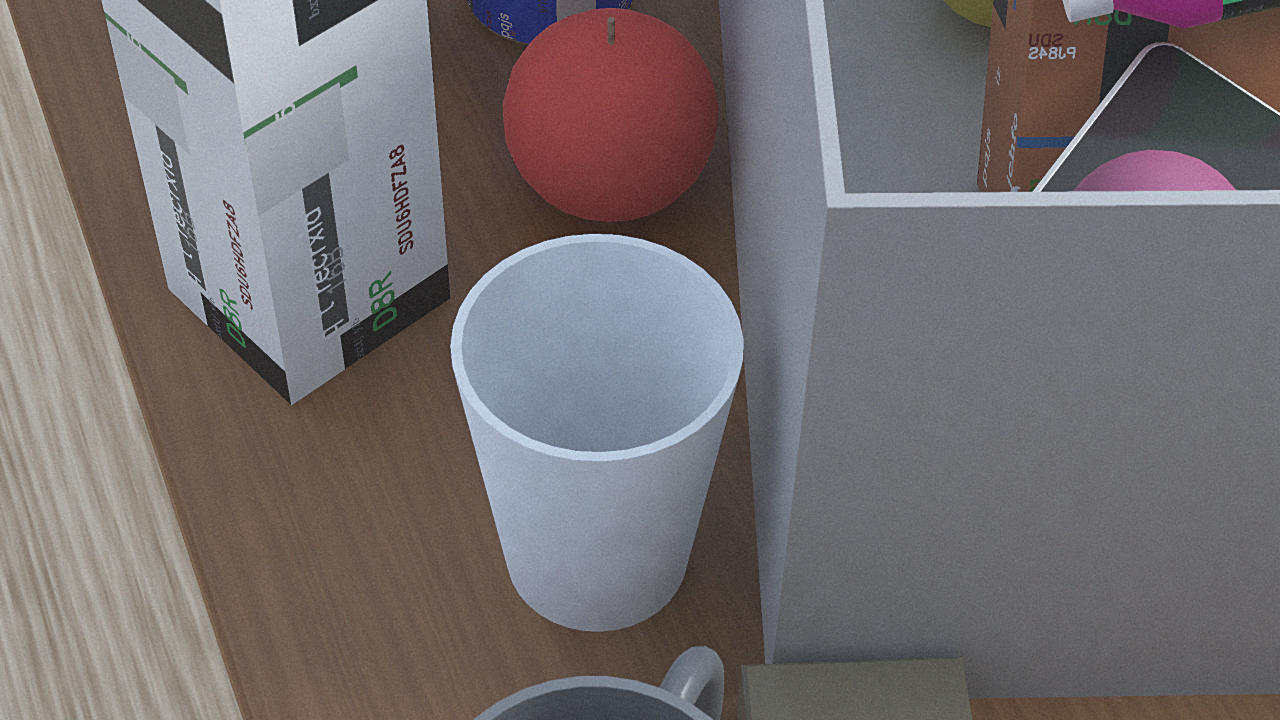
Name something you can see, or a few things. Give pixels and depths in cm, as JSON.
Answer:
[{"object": "cup", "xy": [597, 386], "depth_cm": 68.2}]

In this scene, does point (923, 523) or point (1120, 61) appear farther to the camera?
point (1120, 61)

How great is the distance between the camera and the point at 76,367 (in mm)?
1842

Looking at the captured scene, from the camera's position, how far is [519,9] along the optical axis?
82.6cm

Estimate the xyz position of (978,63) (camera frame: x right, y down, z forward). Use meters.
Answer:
(0.129, -0.113, 0.839)

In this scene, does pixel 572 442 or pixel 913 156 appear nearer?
pixel 572 442

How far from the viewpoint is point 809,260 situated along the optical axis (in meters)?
0.535

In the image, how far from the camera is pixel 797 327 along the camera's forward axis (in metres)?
0.566

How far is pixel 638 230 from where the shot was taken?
786 millimetres

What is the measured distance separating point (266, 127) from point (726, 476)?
0.190 metres

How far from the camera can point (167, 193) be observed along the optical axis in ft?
2.333

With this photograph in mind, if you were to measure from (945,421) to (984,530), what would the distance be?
0.052m

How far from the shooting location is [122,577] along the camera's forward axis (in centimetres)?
171.3

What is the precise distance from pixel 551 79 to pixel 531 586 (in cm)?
17.9

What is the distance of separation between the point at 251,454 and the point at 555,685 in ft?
0.698

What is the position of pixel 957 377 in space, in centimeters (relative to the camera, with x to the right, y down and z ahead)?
(7.9, 0.4, 54.5)

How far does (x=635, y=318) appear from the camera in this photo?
0.659 meters

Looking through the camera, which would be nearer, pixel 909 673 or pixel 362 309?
pixel 909 673
